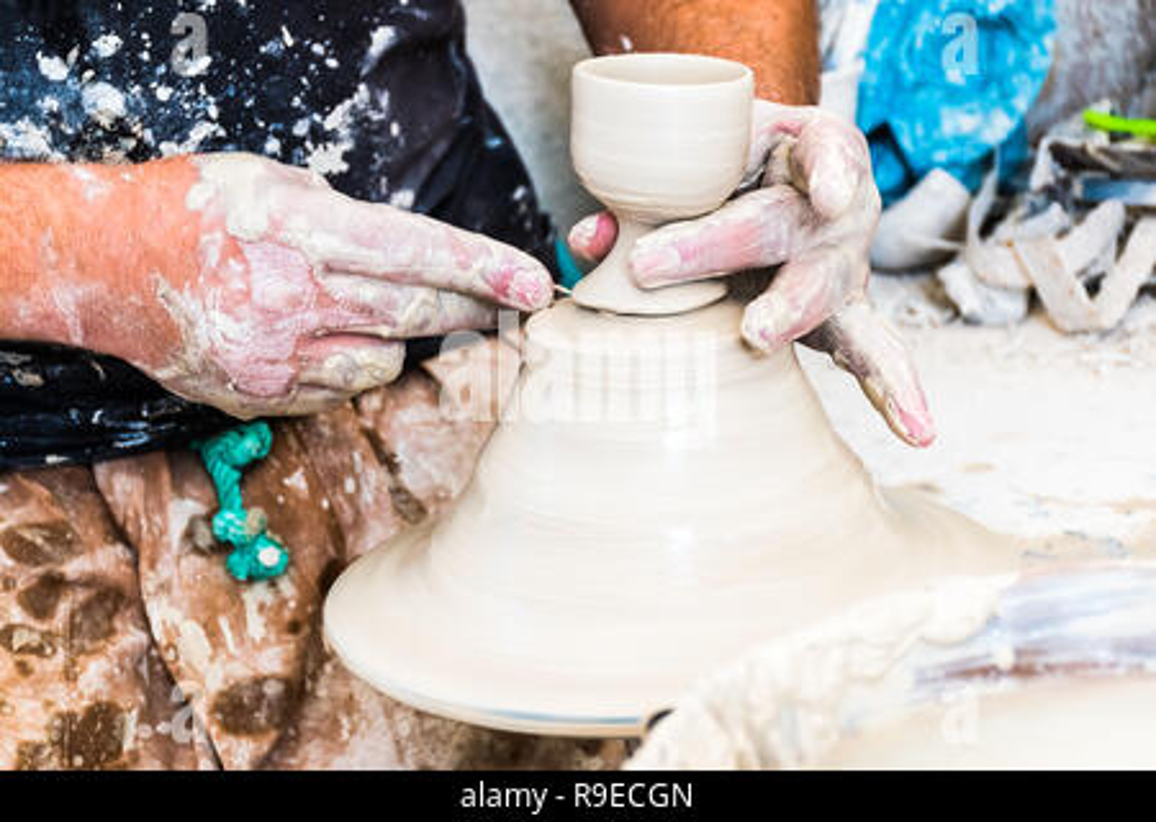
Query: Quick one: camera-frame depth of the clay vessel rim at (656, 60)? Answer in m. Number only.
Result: 0.993
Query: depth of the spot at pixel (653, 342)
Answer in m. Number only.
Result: 0.964
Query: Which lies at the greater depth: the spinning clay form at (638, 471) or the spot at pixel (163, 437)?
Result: spot at pixel (163, 437)
